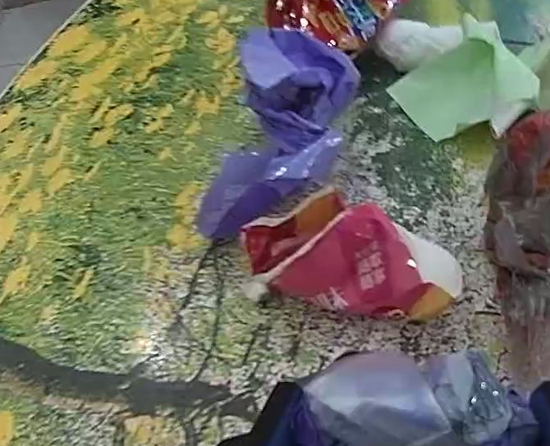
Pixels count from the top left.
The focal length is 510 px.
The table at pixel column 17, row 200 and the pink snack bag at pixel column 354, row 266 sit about 17.1 cm from each other.
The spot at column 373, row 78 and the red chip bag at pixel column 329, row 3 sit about 4.9 cm from each other.
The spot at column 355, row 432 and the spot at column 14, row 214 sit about 19.4 cm from each other.
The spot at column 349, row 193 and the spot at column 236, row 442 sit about 13.7 cm from each other.
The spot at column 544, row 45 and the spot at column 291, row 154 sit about 14.9 cm from each other.
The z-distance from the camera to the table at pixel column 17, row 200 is 22.6 cm.
